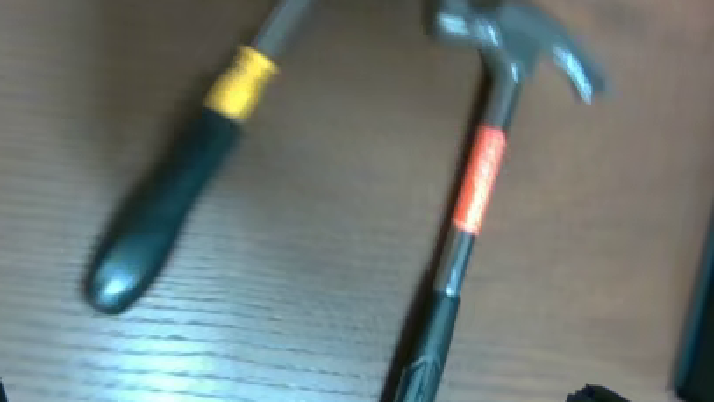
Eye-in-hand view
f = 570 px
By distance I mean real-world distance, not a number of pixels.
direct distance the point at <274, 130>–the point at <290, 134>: 0.6 centimeters.
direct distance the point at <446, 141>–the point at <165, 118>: 10.0 centimeters.
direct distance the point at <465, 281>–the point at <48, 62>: 16.7 centimeters.
